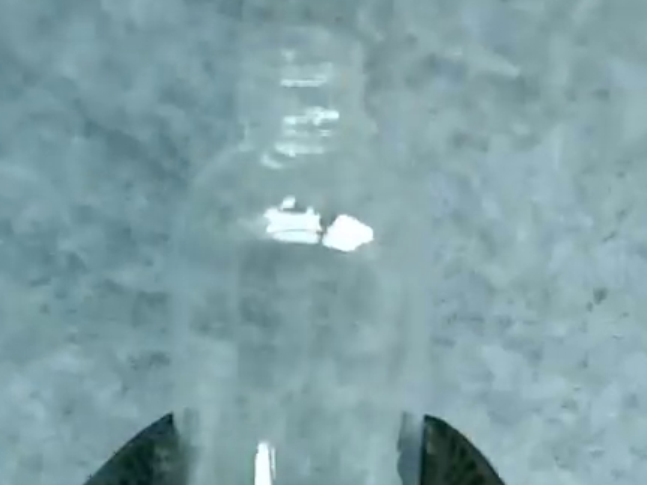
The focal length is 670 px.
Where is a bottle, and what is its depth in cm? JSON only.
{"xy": [298, 235], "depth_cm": 12.0}
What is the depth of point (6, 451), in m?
0.14
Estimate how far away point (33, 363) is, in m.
0.13
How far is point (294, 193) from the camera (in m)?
0.12
